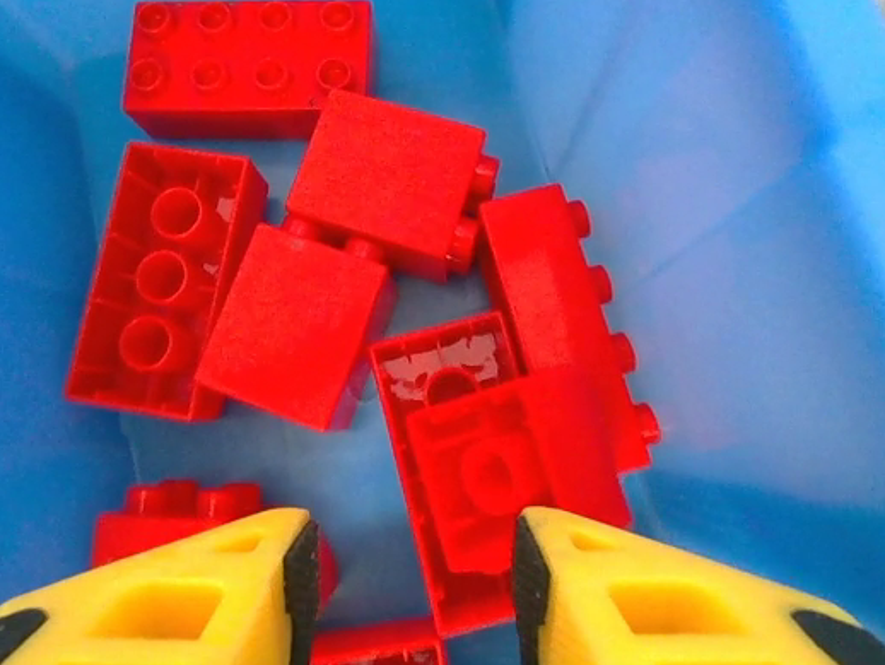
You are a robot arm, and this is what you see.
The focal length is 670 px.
Q1. On which side should I place a label so it stays clear of the bin at (667, 48), right or left?
(A) left
(B) right
A1. (A) left

Q2. To keep the red lego at (214, 69) in view, which half of the photo should you cover, the right or left?
(A) left
(B) right
A2. (B) right

